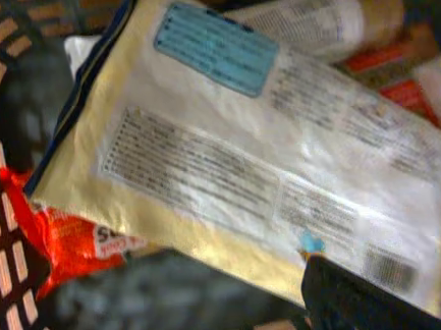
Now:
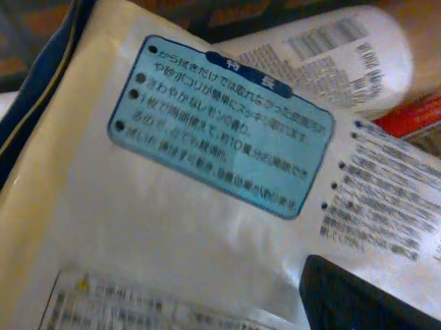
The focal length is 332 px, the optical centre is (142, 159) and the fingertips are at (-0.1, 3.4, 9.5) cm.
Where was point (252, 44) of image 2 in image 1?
[267, 8]
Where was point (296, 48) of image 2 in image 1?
[294, 10]
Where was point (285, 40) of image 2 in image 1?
[288, 5]
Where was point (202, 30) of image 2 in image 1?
[234, 0]
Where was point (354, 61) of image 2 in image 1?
[328, 20]
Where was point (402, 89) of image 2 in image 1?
[356, 38]
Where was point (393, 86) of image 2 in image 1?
[350, 36]
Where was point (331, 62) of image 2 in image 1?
[314, 20]
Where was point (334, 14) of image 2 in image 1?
out of view
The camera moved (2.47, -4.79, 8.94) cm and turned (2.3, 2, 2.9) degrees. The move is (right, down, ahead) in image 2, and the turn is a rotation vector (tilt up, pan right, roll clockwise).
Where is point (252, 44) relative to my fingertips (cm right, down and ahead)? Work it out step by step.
In image 1: (267, 8)
Lens distortion: small, but the parallax is too slight for a reliable depth
Estimated depth ≈ 13.3 cm
Right of the camera = (x - centre x) · depth / focal length = (252 - 142) · 13.3 / 332 = 4.4 cm
Down from the camera = (y - centre y) · depth / focal length = (44 - 159) · 13.3 / 332 = -4.6 cm
Offset = (right, down, depth) - fingertips = (4.4, -4.6, 13.3) - (-0.1, 3.4, 9.5) = (4.5, -8.0, 3.8) cm
Between the fingers? no
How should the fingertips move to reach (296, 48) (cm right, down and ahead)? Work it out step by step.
In image 1: (294, 10)
Lens distortion: small
Corrected for the turn = (294, 10) rotated by (-2.3, -2, -2.9) degrees = (271, 21)
Shift in y = 21 - 48 = -27 px
Pixels from centre = 21 - 159 = -138 px
Depth = (focal length · move down - pixels from centre · move ahead) / shift = (332 · (-4.79) - (-138) · 8.94) / (-27) = (-1590.28 - (-1233.72)) / (-27) = -356.56 / (-27) = 13.2 cm
Right of the camera = (x - centre x) · depth / focal length = (296 - 142) · 13.2 / 332 = 6.1 cm
Down from the camera = (y - centre y) · depth / focal length = (48 - 159) · 13.2 / 332 = -4.4 cm
Offset = (right, down, depth) - fingertips = (6.1, -4.4, 13.2) - (-0.1, 3.4, 9.5) = (6.2, -7.8, 3.7) cm
Between the fingers? no
